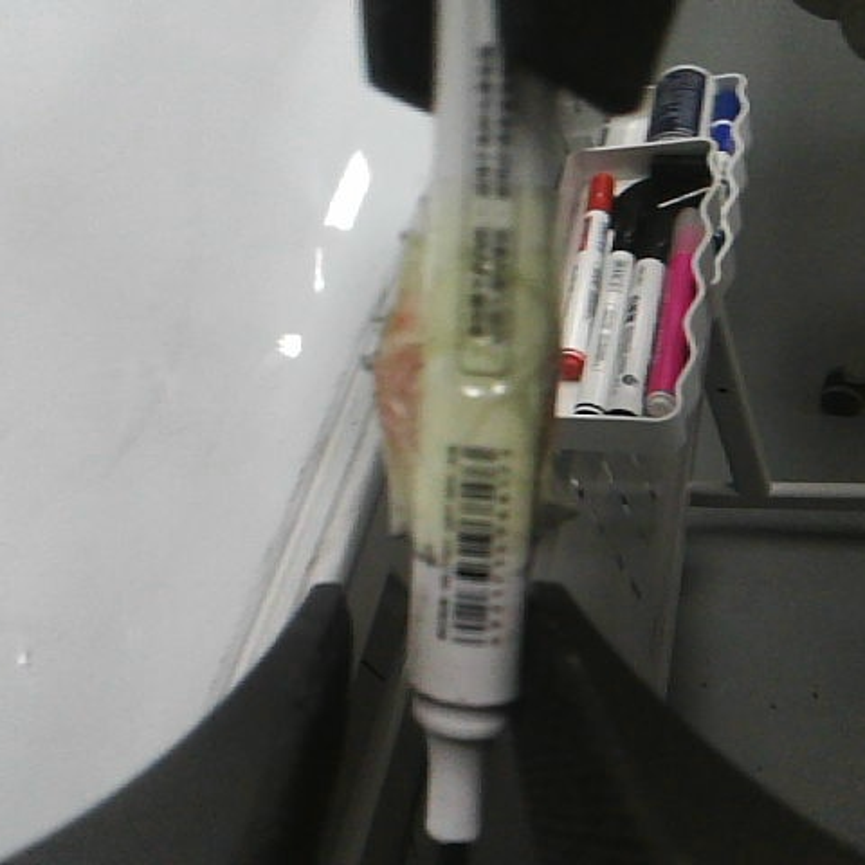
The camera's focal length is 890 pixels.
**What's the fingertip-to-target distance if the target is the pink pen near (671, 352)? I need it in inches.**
12.8 inches

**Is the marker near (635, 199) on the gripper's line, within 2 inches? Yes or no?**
no

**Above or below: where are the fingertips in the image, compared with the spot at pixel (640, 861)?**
above

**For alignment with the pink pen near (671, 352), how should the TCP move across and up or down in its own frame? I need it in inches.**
4.6 inches to the right and 2.1 inches down

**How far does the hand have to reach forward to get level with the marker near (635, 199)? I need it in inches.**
16.2 inches

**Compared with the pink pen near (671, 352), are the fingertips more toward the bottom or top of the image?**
bottom

